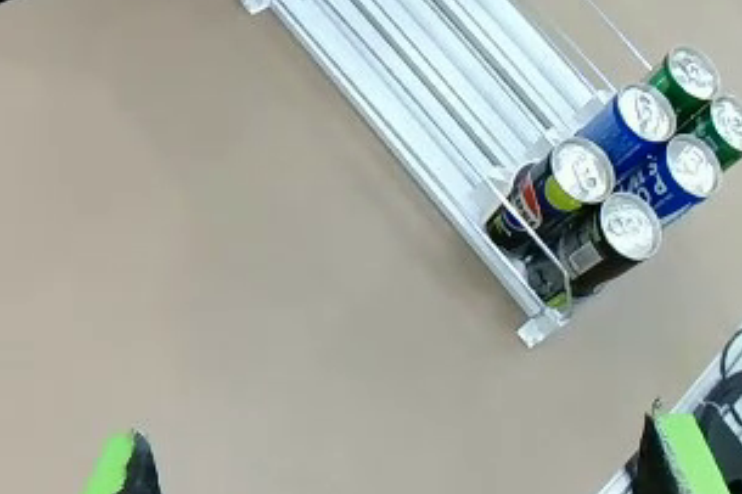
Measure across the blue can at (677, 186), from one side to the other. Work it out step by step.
Real size ~ 5.1 cm
Edges: (651, 153), (694, 206)
Size in pixels = sqrt((694 - 651)**2 + (206 - 153)**2) = 68 px
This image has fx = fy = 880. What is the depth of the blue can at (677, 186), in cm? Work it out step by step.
Distance from the camera = focal length * real size / size in pixels = 880 * 5.1 / 68 = 66.0 cm
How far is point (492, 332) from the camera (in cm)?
67.7
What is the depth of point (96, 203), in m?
0.623
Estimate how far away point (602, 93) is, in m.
0.813
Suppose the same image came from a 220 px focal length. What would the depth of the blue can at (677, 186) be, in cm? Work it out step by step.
Distance from the camera = focal length * real size / size in pixels = 220 * 5.1 / 68 = 16.5 cm
